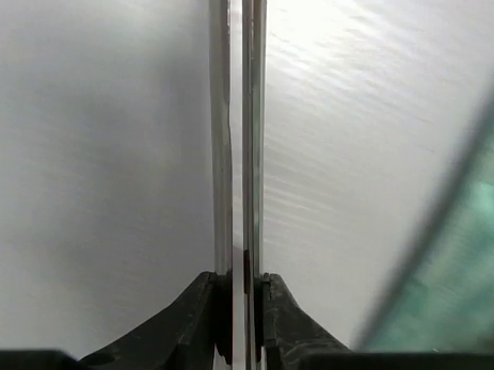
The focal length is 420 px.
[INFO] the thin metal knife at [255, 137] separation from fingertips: 2.0 in
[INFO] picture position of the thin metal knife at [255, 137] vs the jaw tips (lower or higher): higher
